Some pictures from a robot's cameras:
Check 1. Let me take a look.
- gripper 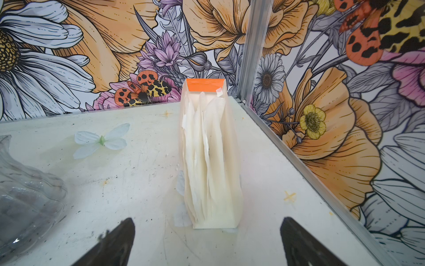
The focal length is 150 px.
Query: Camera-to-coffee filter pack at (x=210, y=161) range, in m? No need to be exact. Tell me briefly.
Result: I'd estimate 0.16 meters.
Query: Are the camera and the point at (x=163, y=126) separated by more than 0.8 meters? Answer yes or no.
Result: no
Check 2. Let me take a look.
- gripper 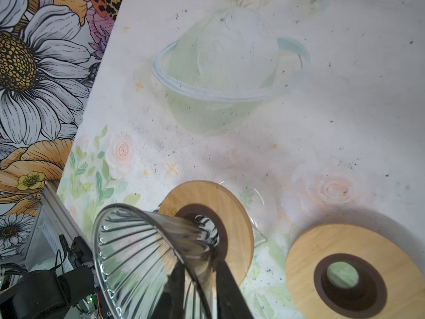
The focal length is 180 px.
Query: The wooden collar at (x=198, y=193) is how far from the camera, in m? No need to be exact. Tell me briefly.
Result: 0.16 meters, roughly.
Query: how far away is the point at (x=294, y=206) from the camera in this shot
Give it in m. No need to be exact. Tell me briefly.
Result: Close to 0.24 meters.
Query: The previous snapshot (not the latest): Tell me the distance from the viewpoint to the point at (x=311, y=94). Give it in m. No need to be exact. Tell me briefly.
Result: It's roughly 0.29 meters from the lens.
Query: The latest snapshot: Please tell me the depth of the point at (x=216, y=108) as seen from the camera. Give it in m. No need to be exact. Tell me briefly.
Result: Its depth is about 0.30 meters.
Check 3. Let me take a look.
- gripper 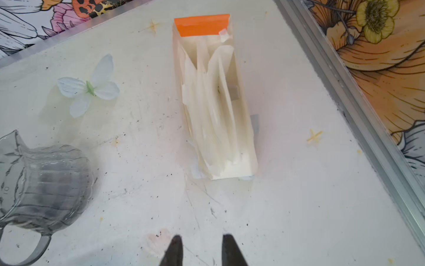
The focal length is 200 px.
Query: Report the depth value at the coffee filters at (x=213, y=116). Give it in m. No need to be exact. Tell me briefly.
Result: It's about 0.18 meters away.
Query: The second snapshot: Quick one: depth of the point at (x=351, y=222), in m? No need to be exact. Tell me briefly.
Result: Roughly 0.22 meters from the viewpoint.
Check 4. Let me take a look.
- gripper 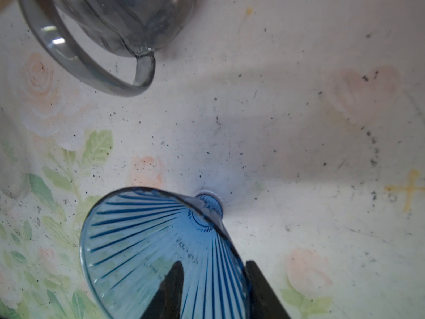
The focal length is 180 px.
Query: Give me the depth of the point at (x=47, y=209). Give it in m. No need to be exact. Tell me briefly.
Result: It's roughly 0.23 meters from the lens.
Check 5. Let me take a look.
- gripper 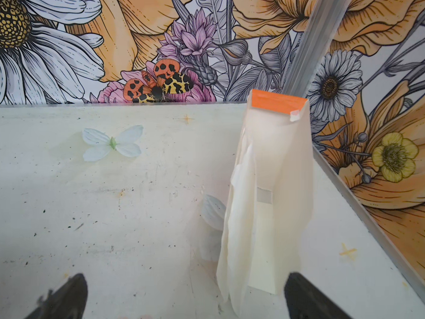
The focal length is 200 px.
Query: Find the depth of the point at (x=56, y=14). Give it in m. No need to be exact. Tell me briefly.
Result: Somewhere near 0.32 meters.
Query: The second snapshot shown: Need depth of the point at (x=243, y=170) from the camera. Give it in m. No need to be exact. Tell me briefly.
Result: Its depth is about 0.27 meters.
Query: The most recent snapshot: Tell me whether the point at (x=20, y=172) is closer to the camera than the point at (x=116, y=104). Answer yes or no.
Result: yes
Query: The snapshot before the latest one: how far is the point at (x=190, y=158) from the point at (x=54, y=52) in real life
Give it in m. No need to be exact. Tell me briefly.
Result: 0.10 meters
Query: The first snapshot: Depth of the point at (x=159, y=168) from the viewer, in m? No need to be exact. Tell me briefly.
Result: Looks like 0.25 meters.
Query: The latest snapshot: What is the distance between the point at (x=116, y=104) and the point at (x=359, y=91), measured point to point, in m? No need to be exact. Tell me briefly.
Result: Looks like 0.45 meters.
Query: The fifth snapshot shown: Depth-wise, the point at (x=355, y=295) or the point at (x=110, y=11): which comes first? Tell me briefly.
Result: The point at (x=355, y=295) is nearer.
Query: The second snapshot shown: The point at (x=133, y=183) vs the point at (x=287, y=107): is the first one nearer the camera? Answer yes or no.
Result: no
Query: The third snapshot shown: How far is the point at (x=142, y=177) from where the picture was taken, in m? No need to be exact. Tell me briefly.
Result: Close to 0.28 meters.
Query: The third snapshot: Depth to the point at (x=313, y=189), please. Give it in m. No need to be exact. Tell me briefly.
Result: That's 0.26 meters.
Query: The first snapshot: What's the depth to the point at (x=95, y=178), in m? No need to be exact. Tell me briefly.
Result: The camera is 0.23 meters from the point at (x=95, y=178).
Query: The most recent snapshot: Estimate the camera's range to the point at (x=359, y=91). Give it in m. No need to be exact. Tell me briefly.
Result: About 0.37 meters.
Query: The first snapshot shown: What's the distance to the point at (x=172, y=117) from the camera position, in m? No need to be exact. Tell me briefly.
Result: That's 0.36 meters.
